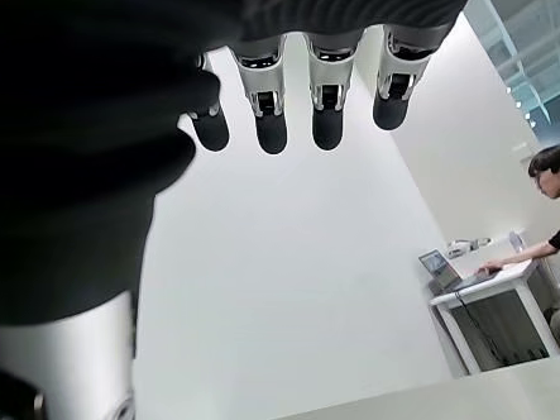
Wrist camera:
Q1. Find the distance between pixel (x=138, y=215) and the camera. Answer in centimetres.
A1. 6.4 cm

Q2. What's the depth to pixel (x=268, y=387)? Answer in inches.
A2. 39.2 in

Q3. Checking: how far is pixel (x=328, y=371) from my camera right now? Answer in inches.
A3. 45.8 in

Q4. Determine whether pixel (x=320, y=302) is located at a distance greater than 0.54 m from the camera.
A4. yes

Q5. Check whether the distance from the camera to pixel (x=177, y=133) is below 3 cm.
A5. no

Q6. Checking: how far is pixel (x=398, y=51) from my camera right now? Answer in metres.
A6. 0.110 m

